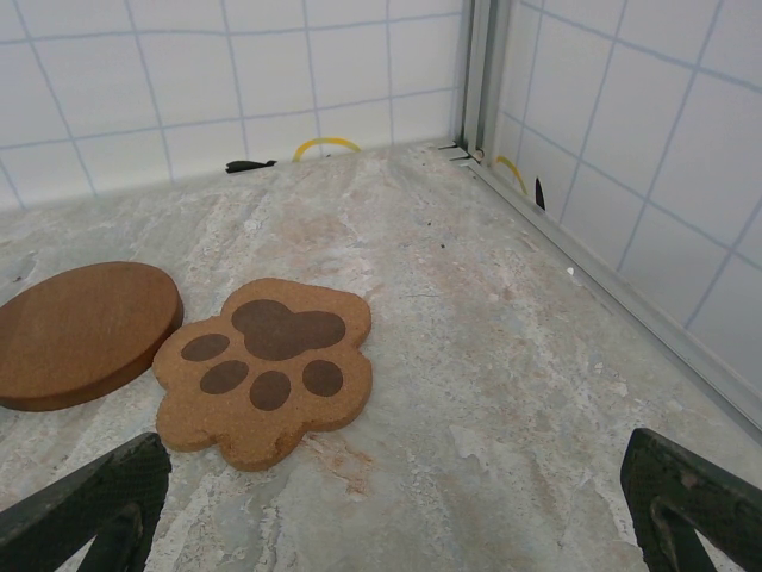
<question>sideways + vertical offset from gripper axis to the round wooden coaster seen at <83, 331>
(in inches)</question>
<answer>Left 6.8 inches, down 2.4 inches.</answer>
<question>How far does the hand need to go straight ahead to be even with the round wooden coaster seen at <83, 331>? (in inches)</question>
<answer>5.8 inches.</answer>
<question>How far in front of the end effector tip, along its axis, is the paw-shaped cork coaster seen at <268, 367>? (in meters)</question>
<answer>0.128 meters.</answer>
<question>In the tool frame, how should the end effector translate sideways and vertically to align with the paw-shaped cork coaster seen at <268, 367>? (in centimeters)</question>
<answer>Left 6.4 centimeters, down 7.1 centimeters.</answer>
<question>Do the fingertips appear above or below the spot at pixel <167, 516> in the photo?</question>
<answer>Above.</answer>
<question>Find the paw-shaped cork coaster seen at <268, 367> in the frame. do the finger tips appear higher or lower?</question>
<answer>Lower.</answer>
